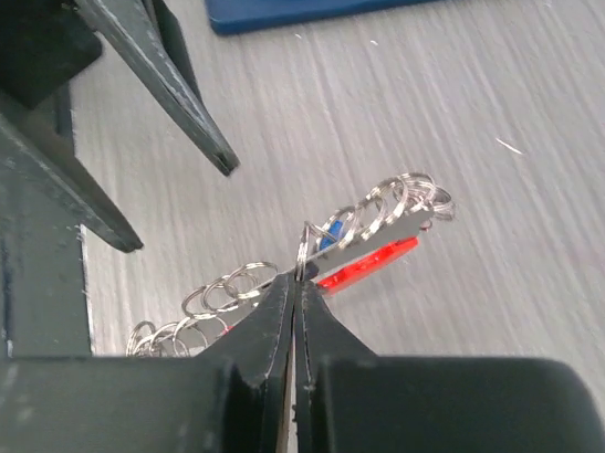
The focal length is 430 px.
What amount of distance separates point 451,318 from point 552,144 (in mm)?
188

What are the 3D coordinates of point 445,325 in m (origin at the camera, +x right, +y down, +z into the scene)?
(0.109, 0.076, 0.330)

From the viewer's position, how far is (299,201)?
0.361 meters

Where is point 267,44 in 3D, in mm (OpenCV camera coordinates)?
(-34, -172, 413)

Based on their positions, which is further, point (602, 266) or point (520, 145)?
point (520, 145)

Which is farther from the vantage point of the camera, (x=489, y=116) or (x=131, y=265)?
(x=489, y=116)

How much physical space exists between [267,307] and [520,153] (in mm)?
347

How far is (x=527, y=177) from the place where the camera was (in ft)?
1.226

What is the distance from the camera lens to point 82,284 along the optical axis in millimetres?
334

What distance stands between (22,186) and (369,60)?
0.326m

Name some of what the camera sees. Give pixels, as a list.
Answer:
- blue-headed key (330, 235)
- red bar (372, 262)
- flat silvery key (388, 233)

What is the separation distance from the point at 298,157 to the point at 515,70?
22.7cm

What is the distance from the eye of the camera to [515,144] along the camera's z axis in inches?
15.13

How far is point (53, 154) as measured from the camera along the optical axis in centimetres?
12.8

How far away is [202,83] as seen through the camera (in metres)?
0.398

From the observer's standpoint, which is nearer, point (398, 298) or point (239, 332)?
point (239, 332)

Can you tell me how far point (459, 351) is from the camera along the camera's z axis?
32.3 centimetres

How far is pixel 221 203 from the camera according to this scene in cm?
35.9
